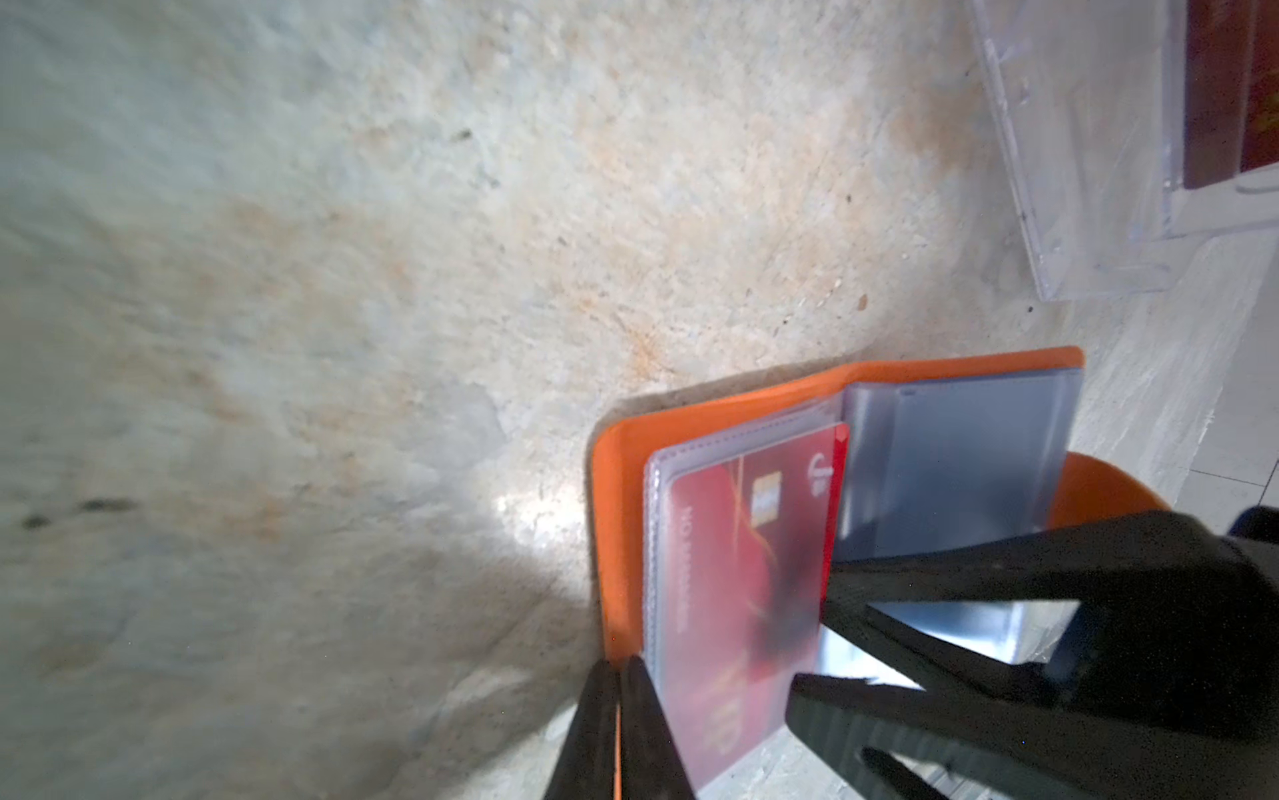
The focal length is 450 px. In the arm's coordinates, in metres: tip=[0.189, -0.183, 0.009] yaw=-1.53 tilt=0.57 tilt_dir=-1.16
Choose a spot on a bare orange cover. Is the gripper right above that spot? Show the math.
Bare orange cover: at (637, 437)
Going straight down, the gripper lands at: (599, 667)
Offset right in the image: about 0.006 m
Offset up in the image: about 0.049 m
Image right, in the arm's axes = (cos(yaw), sin(yaw)) = (cos(-1.53), sin(-1.53)) = (0.041, -0.999)
Image up, in the arm's axes = (-sin(yaw), cos(yaw)) = (0.999, 0.041)
Move = offset right * image right + offset up * image up = 0.006 * (0.041, -0.999) + 0.049 * (0.999, 0.041) = (0.049, -0.004) m
Goal = tip + move = (0.189, -0.183) + (0.049, -0.004) = (0.238, -0.187) m
Distance to move = sqrt(0.049^2 + (-0.004)^2) = 0.049 m
Lined up (within 0.02 m)? 0.049 >= 0.02, so no
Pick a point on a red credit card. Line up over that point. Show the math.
Red credit card: at (753, 512)
Going straight down, the gripper lands at: (599, 667)
Offset right in the image: about 0.031 m
Offset up in the image: about 0.032 m
Image right, in the arm's axes = (cos(yaw), sin(yaw)) = (cos(-1.53), sin(-1.53)) = (0.041, -0.999)
Image up, in the arm's axes = (-sin(yaw), cos(yaw)) = (0.999, 0.041)
Move = offset right * image right + offset up * image up = 0.031 * (0.041, -0.999) + 0.032 * (0.999, 0.041) = (0.033, -0.030) m
Goal = tip + move = (0.189, -0.183) + (0.033, -0.030) = (0.222, -0.213) m
Distance to move = sqrt(0.033^2 + (-0.030)^2) = 0.045 m
Lined up to begin with (within 0.02 m)? 0.045 >= 0.02, so no
